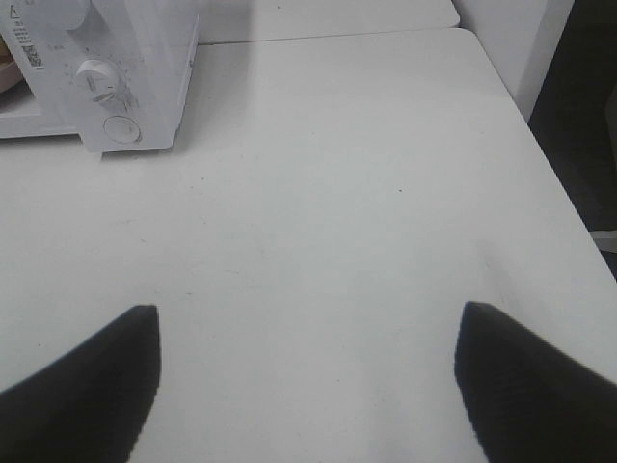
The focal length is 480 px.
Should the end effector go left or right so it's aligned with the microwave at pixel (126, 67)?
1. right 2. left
2. left
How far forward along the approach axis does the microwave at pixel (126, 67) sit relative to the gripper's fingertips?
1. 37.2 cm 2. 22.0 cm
1. 37.2 cm
